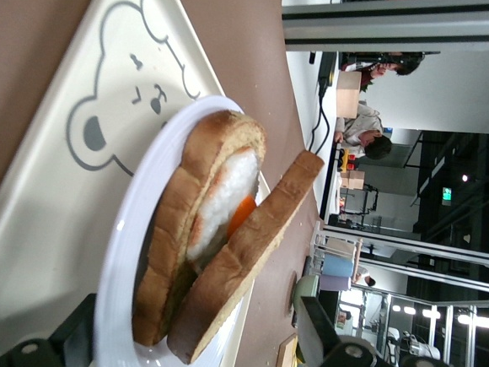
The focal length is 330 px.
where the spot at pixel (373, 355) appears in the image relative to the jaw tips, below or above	below
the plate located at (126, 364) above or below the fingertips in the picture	below
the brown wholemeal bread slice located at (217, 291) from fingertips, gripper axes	right 0.007 metres, then up 0.010 metres, then forward 0.004 metres
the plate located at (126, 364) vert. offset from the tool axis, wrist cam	down 0.019 metres
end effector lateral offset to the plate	left 0.036 metres
